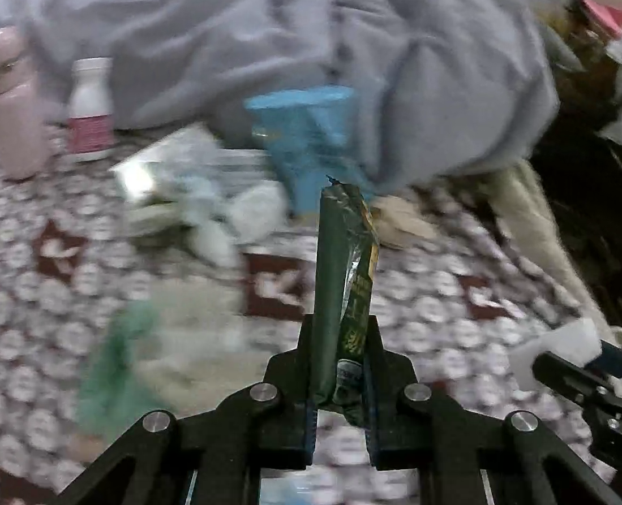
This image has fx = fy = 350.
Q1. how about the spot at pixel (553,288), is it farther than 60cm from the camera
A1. No.

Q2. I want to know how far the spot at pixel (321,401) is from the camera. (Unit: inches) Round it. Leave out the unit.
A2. 3

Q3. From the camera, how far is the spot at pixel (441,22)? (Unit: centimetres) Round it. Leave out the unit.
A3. 26

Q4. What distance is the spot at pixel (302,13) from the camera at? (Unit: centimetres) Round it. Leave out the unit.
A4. 27

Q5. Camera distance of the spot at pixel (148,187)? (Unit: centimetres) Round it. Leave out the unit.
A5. 28

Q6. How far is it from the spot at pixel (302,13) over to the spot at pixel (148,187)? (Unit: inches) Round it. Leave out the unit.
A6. 8

